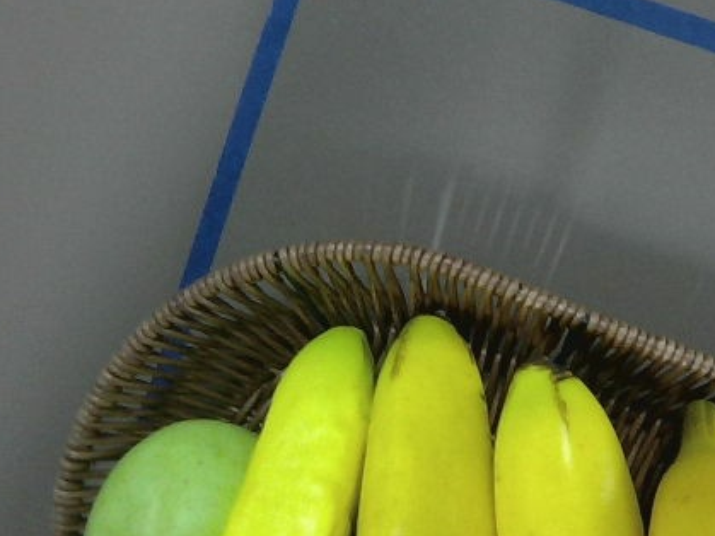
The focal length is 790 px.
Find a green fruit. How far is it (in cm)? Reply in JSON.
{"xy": [166, 497], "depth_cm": 24.8}
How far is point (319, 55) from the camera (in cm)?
29.4
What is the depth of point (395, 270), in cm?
26.2
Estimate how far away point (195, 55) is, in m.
0.301
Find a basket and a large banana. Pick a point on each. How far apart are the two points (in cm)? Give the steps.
Basket: at (212, 352), depth ≈ 28.8 cm
Large banana: at (563, 489), depth ≈ 20.6 cm
Gap in the image plane ≈ 12.0 cm
Depth gap = 28.8 - 20.6 = 8.2 cm
Straight-line distance = sqrt(gap in the image plane^2 + depth gap^2) = sqrt(12.0^2 + 8.2^2) = 14.5 cm
